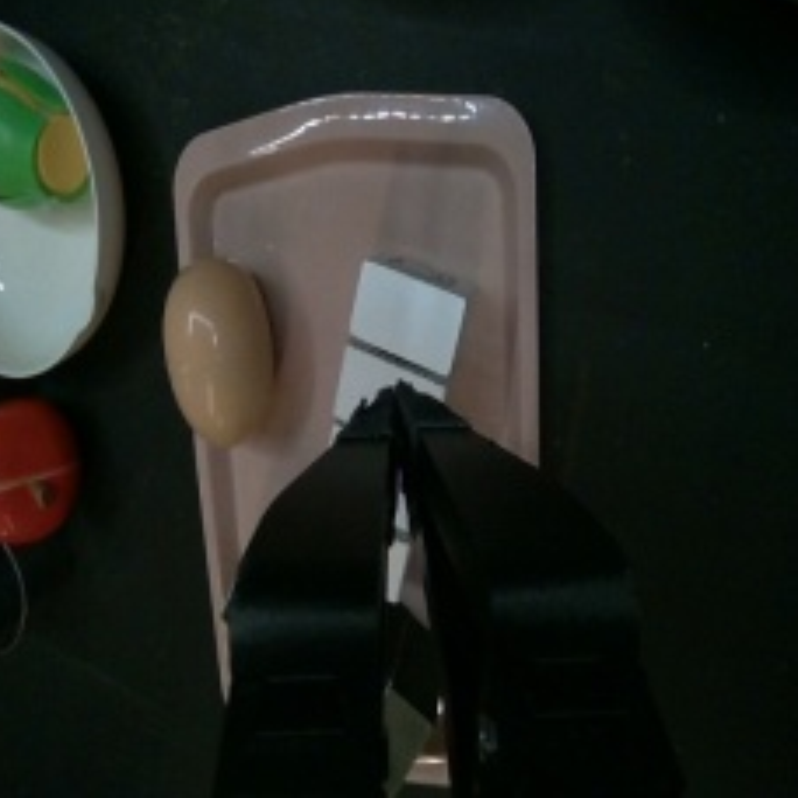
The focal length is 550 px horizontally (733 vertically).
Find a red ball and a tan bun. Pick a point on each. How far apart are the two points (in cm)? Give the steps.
Red ball: pixel (12, 463), depth ~ 26.3 cm
Tan bun: pixel (222, 348), depth ~ 22.1 cm
Gap in the image plane ~ 12.1 cm
Depth gap = 26.3 - 22.1 = 4.2 cm
Distance = sqrt(gap in the image plane**2 + depth gap**2) = sqrt(12.1**2 + 4.2**2) = 12.8 cm
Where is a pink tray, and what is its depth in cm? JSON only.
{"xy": [358, 134], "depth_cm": 21.6}
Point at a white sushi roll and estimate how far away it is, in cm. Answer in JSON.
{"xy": [407, 323], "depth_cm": 19.6}
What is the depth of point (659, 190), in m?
0.196
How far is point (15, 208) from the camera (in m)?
0.257
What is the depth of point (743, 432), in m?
0.198
